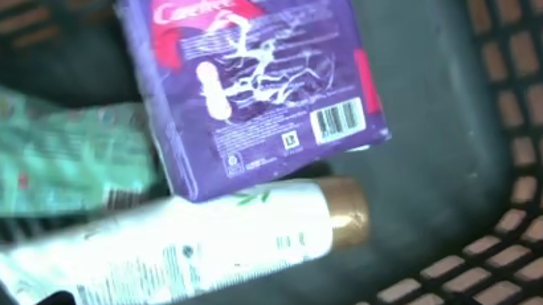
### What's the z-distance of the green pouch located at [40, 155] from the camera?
9.1 in

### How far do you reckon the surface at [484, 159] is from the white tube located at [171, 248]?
9.4 in

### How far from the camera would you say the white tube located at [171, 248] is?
9.5 in

